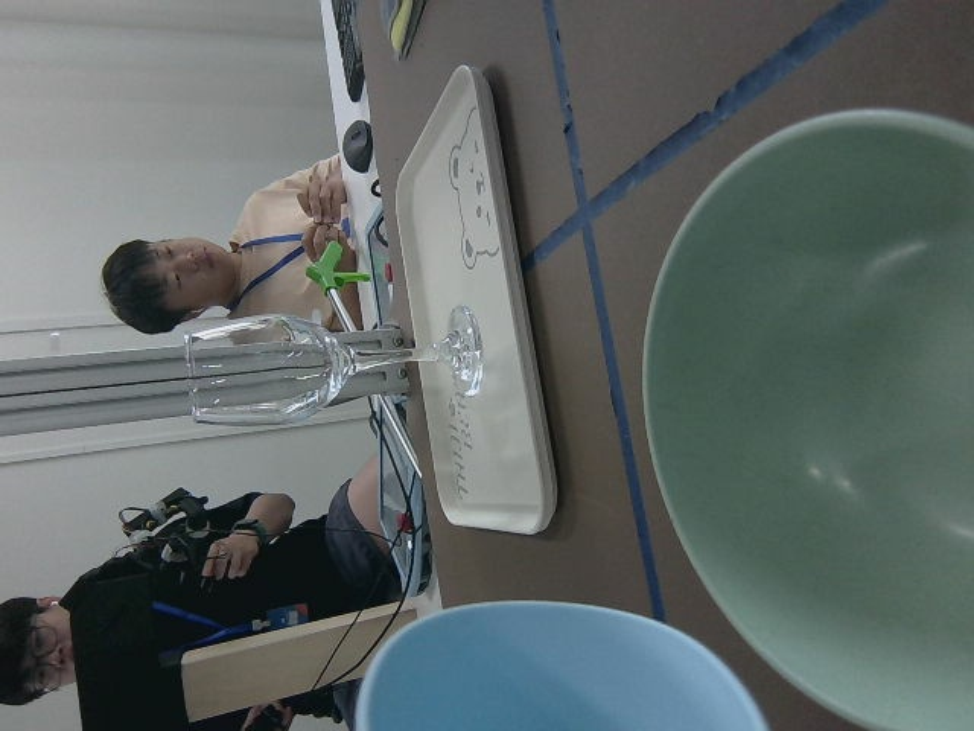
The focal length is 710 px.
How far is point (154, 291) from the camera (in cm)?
150.4
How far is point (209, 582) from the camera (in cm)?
140.3
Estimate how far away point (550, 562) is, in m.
0.44
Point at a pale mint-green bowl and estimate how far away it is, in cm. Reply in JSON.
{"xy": [810, 361], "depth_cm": 20.8}
